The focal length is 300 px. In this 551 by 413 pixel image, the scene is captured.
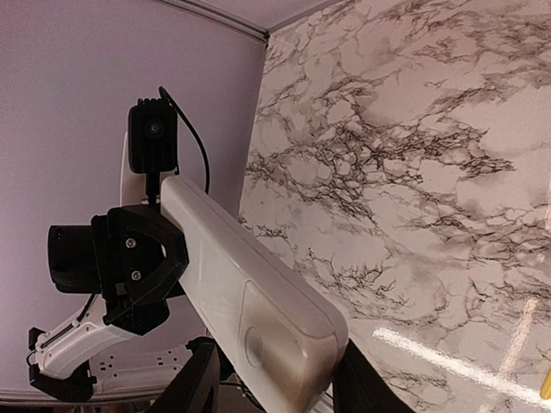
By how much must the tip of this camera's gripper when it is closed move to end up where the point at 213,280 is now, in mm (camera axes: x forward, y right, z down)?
(19, -24, -21)

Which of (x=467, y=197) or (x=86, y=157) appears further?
(x=86, y=157)

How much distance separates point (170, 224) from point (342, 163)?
355 mm

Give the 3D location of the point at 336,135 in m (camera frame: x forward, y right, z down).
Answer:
(0.470, 0.110, -0.112)

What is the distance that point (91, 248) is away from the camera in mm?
235

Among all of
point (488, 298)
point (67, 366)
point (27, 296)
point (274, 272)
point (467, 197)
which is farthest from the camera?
point (27, 296)

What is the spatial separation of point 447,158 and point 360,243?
0.171 meters

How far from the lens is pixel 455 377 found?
0.865 feet

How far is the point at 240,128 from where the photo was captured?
0.745 m

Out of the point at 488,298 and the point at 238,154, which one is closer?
the point at 488,298

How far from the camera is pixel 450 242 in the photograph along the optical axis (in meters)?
0.303

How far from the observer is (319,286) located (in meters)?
0.466

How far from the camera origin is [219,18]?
65.2 centimetres

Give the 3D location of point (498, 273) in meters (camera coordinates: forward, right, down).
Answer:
(0.249, 0.249, 0.075)

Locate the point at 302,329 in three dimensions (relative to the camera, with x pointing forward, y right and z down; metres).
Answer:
(0.073, 0.009, 0.033)

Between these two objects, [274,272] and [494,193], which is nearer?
[274,272]

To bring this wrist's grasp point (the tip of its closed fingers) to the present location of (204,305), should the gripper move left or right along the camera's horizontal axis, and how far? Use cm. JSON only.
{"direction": "left", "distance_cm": 3.1}

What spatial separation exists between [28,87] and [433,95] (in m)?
0.735

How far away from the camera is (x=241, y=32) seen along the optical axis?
0.706 metres

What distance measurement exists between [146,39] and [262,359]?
71.2 centimetres

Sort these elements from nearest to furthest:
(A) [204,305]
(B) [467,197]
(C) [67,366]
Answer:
1. (A) [204,305]
2. (B) [467,197]
3. (C) [67,366]

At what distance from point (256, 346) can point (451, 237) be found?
305 millimetres

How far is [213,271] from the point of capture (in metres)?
0.112

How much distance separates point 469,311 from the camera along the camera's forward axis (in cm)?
27.0

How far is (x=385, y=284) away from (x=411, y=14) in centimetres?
40.3

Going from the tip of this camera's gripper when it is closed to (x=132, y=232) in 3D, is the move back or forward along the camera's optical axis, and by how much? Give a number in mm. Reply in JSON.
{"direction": "forward", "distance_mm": 82}

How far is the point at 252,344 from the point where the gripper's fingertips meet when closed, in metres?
0.009
